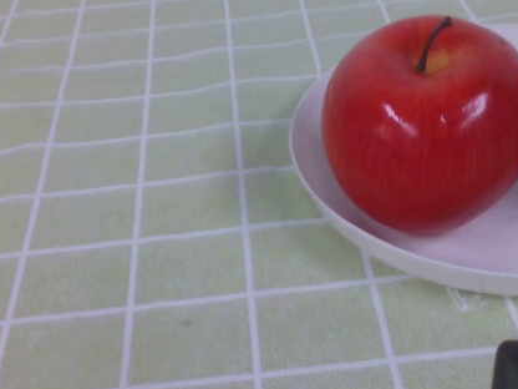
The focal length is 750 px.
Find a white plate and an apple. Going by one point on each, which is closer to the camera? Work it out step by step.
White plate: at (493, 259), depth ~ 29.7 cm
Apple: at (427, 124), depth ~ 26.2 cm
Compare the depths: 26.2 < 29.7
Closer: apple
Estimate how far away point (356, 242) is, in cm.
30.0
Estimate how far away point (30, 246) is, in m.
0.334
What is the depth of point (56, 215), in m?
0.348
